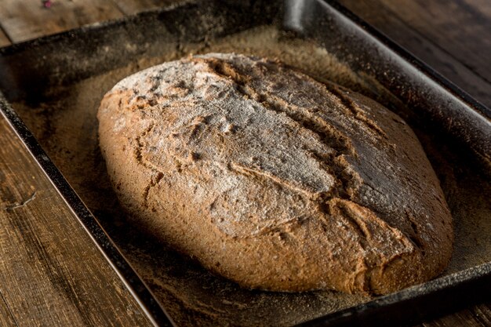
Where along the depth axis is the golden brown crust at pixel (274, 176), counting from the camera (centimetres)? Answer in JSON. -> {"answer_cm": 55.4}
